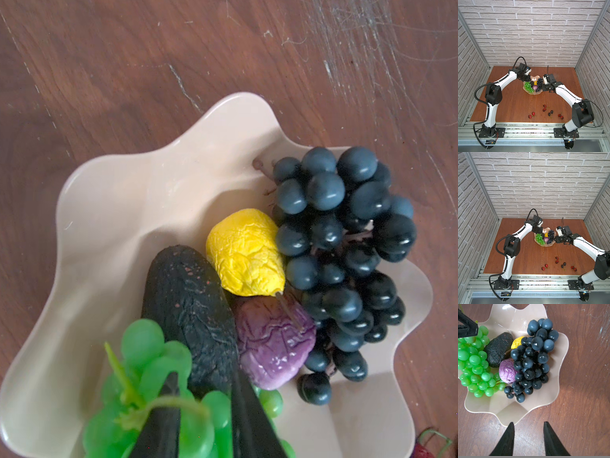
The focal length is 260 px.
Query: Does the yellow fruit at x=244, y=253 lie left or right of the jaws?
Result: Right
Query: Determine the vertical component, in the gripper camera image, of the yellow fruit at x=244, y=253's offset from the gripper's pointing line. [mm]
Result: Up by 6 millimeters
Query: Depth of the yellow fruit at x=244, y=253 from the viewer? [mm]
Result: Approximately 158 millimeters
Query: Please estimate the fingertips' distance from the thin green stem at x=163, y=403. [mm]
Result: Approximately 22 millimeters
